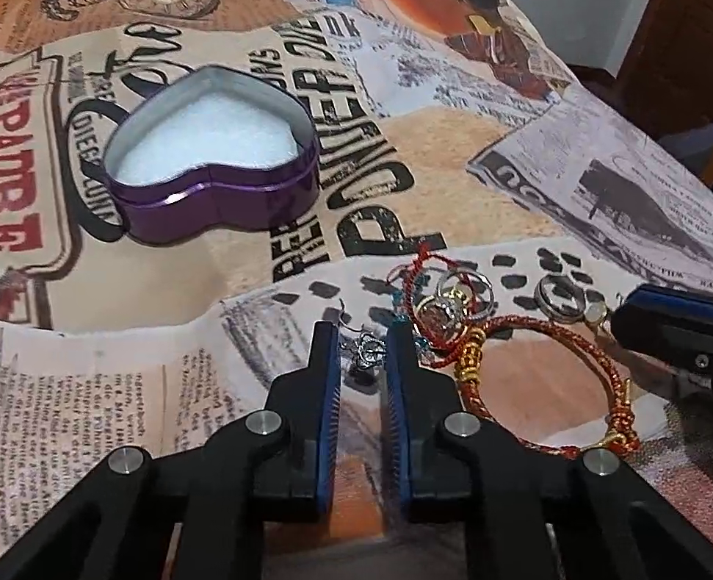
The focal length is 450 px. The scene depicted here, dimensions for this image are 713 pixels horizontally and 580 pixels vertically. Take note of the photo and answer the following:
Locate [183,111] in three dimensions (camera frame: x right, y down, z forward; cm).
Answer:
(-9.0, -8.9, 20.7)

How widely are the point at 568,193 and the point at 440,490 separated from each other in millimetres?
226

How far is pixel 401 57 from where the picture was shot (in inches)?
12.22

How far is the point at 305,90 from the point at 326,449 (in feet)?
0.82

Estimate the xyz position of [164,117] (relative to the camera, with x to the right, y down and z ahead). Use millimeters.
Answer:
(-98, -84, 202)

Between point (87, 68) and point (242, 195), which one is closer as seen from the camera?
point (242, 195)

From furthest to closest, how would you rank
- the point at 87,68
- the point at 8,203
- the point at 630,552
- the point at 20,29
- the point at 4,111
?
the point at 20,29 → the point at 87,68 → the point at 4,111 → the point at 8,203 → the point at 630,552

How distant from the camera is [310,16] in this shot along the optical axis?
0.37 metres

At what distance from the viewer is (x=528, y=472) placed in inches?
2.66

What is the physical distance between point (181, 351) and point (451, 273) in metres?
0.10

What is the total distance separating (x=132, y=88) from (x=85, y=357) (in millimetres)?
177

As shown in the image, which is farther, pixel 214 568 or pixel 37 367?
pixel 37 367

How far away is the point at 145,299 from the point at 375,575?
0.14m

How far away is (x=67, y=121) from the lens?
0.21 m

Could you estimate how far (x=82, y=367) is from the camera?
0.475ft

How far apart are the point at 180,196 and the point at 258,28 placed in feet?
0.95

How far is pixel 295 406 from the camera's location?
3.51 inches

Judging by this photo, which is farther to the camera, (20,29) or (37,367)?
(20,29)

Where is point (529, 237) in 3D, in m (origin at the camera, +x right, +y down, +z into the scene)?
(0.076, -0.022, 0.188)

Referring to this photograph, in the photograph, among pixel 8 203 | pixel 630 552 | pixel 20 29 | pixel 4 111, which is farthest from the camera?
pixel 20 29

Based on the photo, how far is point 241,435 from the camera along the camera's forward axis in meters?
0.08

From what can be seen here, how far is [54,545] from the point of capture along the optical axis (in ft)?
0.16

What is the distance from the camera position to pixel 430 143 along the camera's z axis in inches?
8.76
